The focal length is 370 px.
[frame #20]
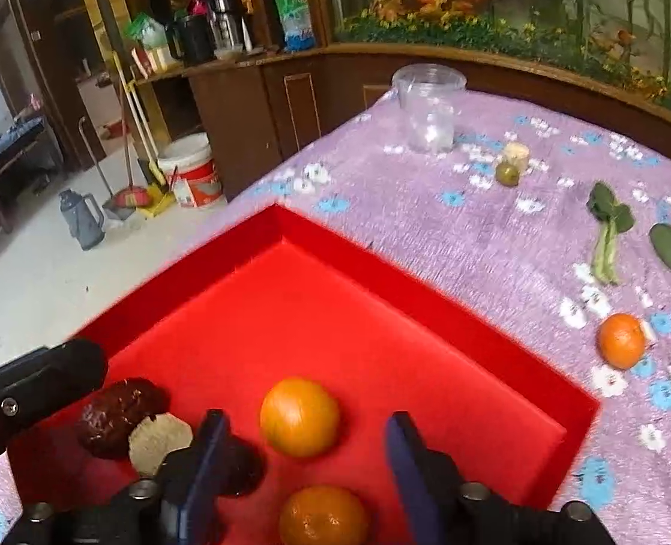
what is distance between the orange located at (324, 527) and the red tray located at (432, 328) 12.1 cm
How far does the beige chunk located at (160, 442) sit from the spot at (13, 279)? 253.0 cm
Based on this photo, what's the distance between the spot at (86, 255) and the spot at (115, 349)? 197.6 cm
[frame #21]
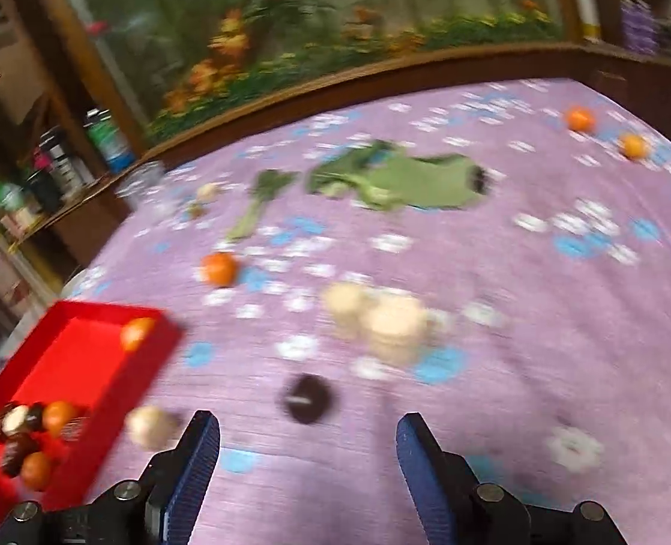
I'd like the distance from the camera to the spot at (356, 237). 31.5 cm
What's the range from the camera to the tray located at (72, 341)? 34.1 cm
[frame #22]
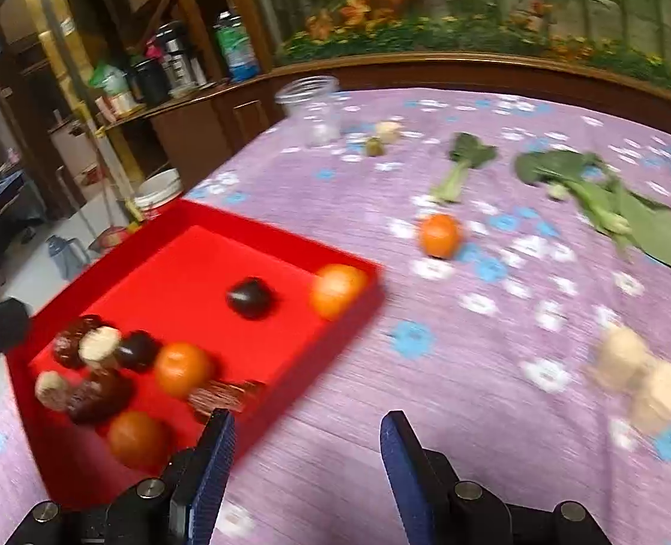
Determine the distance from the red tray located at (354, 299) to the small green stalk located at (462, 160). 24.0 cm
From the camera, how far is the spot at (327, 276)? 21.9 cm
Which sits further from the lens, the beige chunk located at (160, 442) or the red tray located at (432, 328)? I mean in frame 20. The red tray
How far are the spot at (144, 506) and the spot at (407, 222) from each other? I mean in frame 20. 26.6 cm
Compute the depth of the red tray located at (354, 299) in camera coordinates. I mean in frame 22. 20.4 cm
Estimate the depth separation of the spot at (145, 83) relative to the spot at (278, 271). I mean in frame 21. 93.4 cm
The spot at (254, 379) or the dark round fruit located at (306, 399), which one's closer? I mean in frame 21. The dark round fruit located at (306, 399)
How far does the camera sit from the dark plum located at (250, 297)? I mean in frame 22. 23.8 cm
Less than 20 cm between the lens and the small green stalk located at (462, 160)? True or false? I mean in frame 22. False
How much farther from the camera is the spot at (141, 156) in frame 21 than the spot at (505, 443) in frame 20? 122.8 cm
